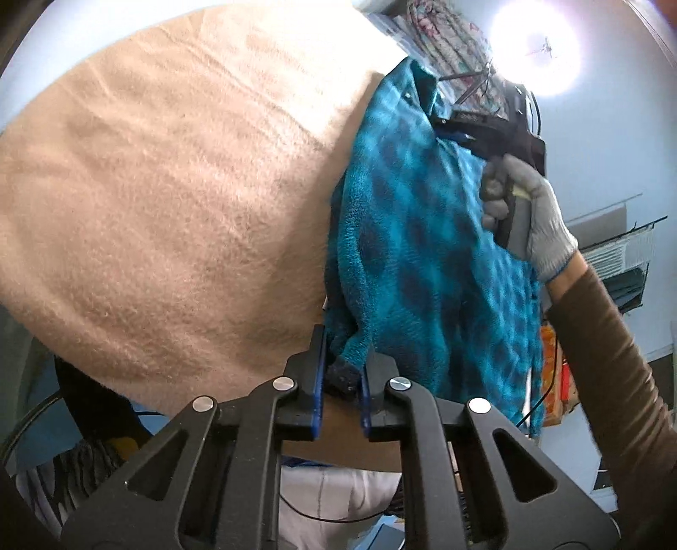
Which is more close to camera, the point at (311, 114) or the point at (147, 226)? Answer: the point at (147, 226)
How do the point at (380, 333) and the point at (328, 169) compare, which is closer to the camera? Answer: the point at (380, 333)
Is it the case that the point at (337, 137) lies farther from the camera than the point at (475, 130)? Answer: no
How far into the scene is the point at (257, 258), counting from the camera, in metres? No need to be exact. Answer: ~0.12 m
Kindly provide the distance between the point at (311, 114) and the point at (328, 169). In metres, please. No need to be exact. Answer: ~0.05 m
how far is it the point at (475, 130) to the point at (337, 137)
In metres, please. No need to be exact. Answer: ~0.17 m
